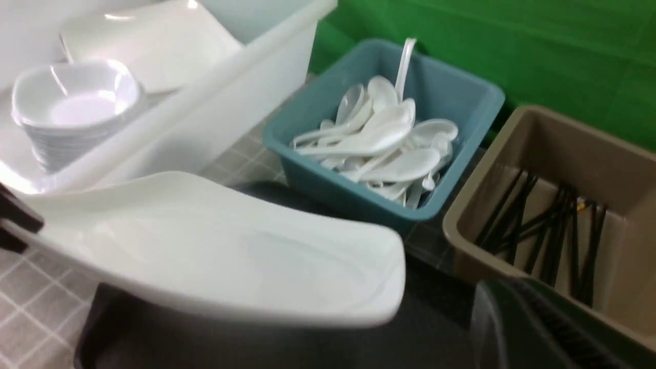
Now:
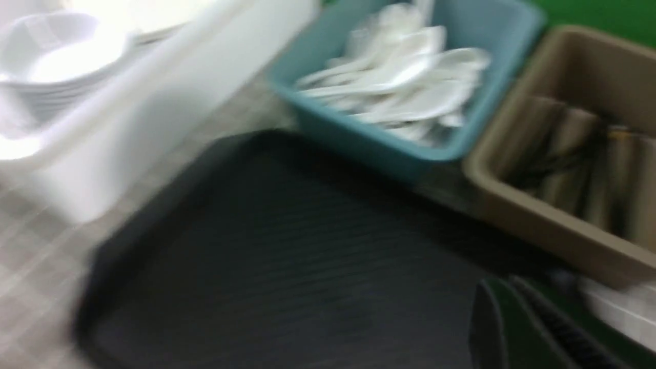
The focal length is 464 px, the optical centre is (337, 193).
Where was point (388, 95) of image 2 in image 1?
[372, 158]
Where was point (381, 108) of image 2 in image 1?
[365, 169]
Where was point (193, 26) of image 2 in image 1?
[204, 88]
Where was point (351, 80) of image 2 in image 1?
[339, 142]
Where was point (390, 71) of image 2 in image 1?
[373, 136]
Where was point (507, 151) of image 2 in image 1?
[477, 214]
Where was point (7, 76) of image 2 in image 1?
[29, 119]
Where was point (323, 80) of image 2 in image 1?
[314, 140]
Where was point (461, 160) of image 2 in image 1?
[436, 221]
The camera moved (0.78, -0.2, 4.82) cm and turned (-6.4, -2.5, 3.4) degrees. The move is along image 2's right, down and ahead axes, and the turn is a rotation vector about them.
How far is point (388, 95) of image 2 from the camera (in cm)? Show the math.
In image 1: (372, 158)
Lens distortion: small
Corrected for the turn = (372, 158) rotated by (6.4, 2.5, -3.4) degrees = (389, 102)
Parallax in y = 102 − 95 = 7 px, too small to triangulate
Depth by eye ≈ 54.9 cm
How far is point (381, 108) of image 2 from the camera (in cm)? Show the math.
In image 1: (365, 169)
Lens distortion: small
Corrected for the turn = (365, 169) rotated by (6.4, 2.5, -3.4) degrees = (383, 114)
Parallax in y = 114 − 108 = 6 px, too small to triangulate
Depth by eye ≈ 54.5 cm
